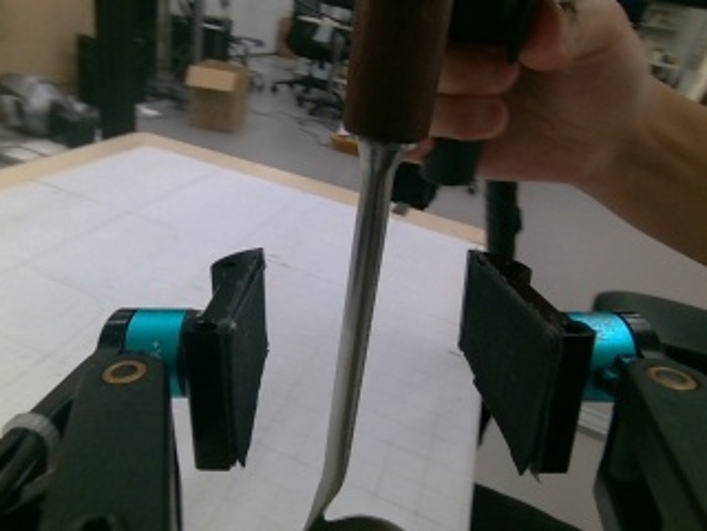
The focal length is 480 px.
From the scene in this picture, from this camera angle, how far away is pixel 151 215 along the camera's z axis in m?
0.49

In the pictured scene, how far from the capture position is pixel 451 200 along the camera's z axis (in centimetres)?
266.3

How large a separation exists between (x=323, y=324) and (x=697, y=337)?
297mm

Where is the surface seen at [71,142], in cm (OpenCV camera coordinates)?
(-136.5, -59.5, 221.8)

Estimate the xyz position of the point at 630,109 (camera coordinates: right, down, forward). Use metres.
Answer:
(0.125, -0.071, 0.226)

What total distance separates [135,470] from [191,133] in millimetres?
3092

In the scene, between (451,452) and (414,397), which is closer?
(451,452)

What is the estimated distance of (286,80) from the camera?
458.8 cm

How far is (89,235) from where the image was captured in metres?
0.43

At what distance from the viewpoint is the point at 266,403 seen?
0.30 m

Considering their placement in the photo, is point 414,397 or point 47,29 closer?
point 414,397

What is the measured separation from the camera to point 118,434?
5.5cm

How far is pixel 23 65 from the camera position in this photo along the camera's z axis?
2608 mm

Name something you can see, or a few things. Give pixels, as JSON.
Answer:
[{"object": "thin steel shaft", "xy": [359, 332]}]

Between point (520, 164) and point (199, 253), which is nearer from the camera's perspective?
point (520, 164)

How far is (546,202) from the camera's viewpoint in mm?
3071

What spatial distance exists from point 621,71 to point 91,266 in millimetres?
392

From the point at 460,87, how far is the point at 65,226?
41.5cm
